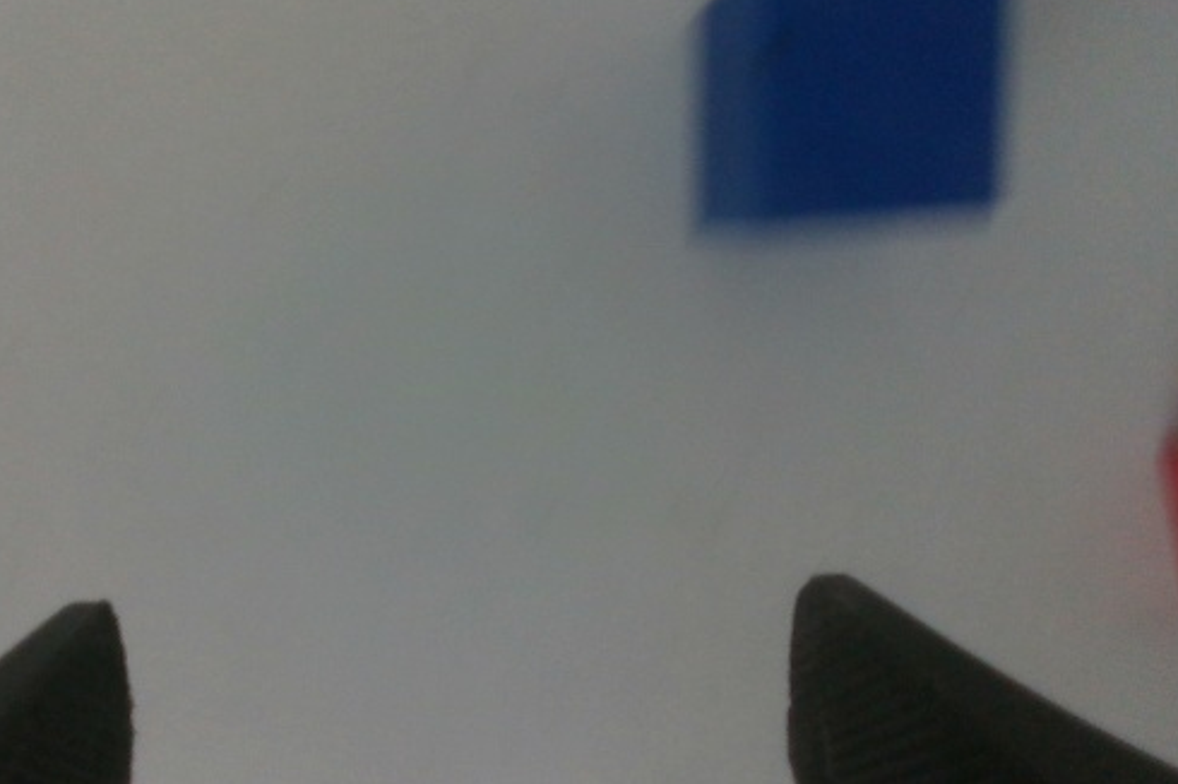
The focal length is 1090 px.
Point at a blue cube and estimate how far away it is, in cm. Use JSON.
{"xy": [854, 46], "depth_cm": 21.6}
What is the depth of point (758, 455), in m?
0.280
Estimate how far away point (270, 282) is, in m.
0.273
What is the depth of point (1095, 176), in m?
0.271
